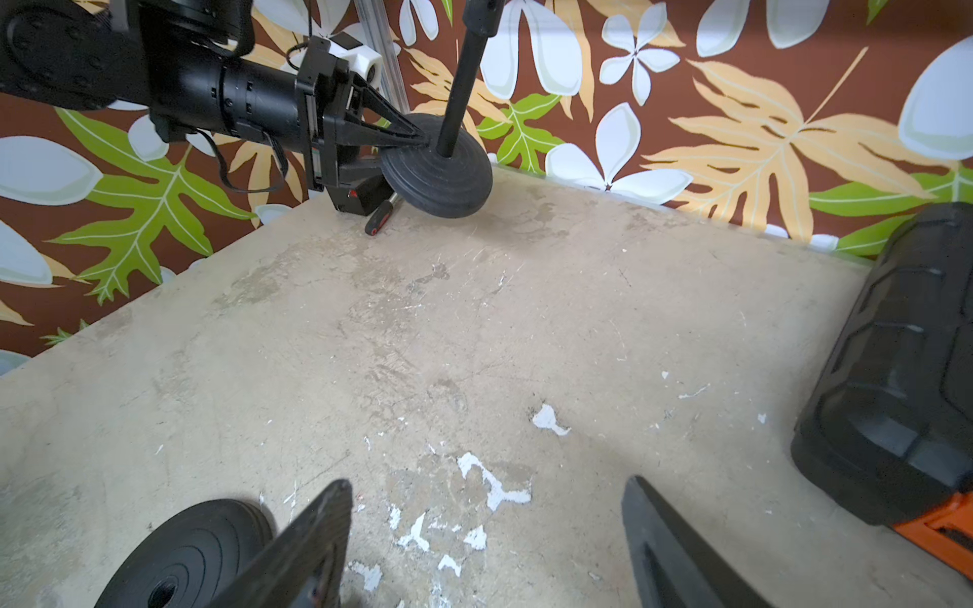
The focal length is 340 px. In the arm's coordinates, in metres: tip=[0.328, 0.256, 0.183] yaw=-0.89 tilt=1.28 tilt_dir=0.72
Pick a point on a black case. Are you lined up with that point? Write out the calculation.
Black case: pixel (883, 438)
Where the gripper would land if lowered straight down: (521, 606)
Offset right in the picture ≈ 0.201 m
Offset up in the picture ≈ 0.054 m
Picture right, in the arm's axes = (cos(yaw), sin(yaw)) = (cos(-0.89), sin(-0.89)) = (0.629, -0.777)
Picture up, in the arm's axes = (-sin(yaw), cos(yaw)) = (0.777, 0.629)
Move = offset right × picture right + offset up × picture up = 0.201 × (0.629, -0.777) + 0.054 × (0.777, 0.629) = (0.168, -0.122) m
Target = tip + move = (0.328, 0.256) + (0.168, -0.122) = (0.496, 0.134) m
Length of the move = √(0.168² + (-0.122)²) = 0.208 m
Lined up (within 0.02 m)? 0.208 ≥ 0.02, so no
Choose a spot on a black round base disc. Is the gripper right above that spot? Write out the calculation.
Black round base disc: pixel (444, 186)
Where the gripper would land if lowered straight down: (521, 606)
Offset right in the picture ≈ -0.045 m
Offset up in the picture ≈ 0.255 m
Picture right, in the arm's axes = (cos(yaw), sin(yaw)) = (cos(-0.89), sin(-0.89)) = (0.629, -0.777)
Picture up, in the arm's axes = (-sin(yaw), cos(yaw)) = (0.777, 0.629)
Move = offset right × picture right + offset up × picture up = -0.045 × (0.629, -0.777) + 0.255 × (0.777, 0.629) = (0.170, 0.195) m
Target = tip + move = (0.328, 0.256) + (0.170, 0.195) = (0.498, 0.451) m
Length of the move = √(0.170² + 0.195²) = 0.259 m
Lined up (within 0.02 m)? 0.259 ≥ 0.02, so no
